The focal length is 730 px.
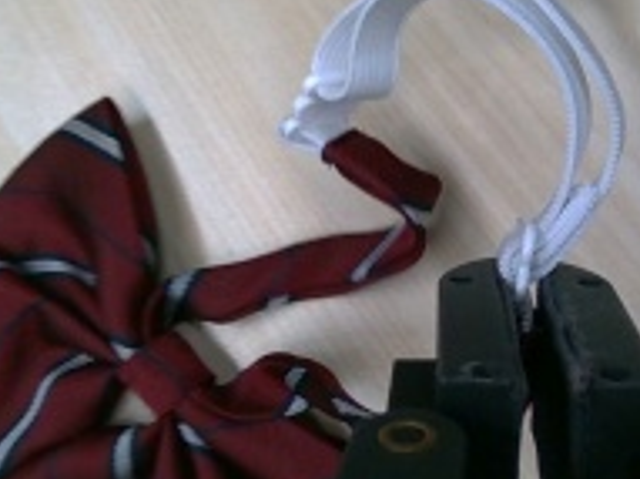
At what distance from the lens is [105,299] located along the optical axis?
17.9cm

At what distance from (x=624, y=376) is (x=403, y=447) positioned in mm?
24

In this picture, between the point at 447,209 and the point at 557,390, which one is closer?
the point at 557,390

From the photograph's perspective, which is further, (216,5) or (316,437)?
(216,5)

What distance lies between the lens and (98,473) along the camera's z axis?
178mm

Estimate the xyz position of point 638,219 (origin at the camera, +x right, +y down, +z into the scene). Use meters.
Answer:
(0.075, -0.005, 0.163)

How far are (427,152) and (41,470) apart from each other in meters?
0.117

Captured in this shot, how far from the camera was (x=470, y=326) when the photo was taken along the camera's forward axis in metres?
0.083

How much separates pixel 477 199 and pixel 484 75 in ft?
0.100

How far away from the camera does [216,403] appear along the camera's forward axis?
17.1 centimetres

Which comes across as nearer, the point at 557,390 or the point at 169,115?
the point at 557,390

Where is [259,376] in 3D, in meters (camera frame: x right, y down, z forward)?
(-0.013, 0.032, 0.172)

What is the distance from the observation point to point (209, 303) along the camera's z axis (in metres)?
0.180

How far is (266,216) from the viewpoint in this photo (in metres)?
0.185

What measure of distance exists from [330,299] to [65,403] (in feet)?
0.216

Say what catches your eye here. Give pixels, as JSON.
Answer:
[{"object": "white elastic", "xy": [574, 58]}]

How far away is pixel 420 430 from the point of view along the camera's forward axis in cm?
7.0

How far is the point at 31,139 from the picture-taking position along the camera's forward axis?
202 millimetres
